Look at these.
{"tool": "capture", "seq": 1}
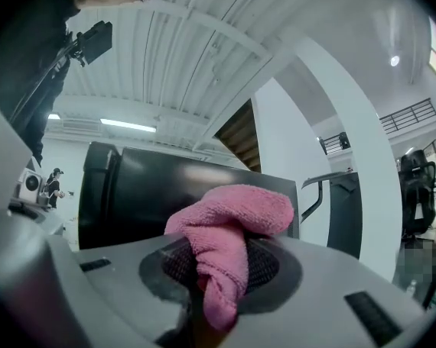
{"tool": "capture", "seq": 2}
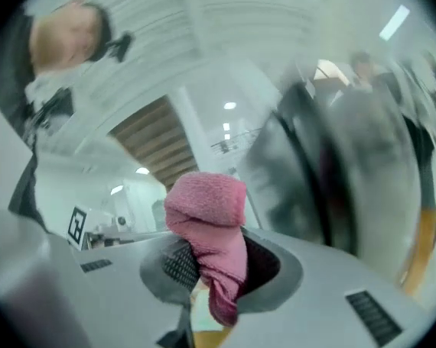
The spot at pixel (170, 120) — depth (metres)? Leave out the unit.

1.9

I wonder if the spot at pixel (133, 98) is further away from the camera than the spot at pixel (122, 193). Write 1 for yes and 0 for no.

0

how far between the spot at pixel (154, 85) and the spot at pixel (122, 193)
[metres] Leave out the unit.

2.7

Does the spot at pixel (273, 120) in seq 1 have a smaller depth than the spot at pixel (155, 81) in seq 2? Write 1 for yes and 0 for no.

0

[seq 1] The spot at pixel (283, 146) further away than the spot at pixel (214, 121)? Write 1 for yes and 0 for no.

0

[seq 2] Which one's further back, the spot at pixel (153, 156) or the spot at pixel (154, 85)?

spot at pixel (153, 156)

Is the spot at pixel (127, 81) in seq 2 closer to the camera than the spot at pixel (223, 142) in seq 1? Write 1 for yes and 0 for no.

1

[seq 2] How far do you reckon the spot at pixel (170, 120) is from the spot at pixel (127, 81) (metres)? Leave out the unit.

0.9

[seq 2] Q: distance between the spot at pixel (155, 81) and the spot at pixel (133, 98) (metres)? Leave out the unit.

0.4

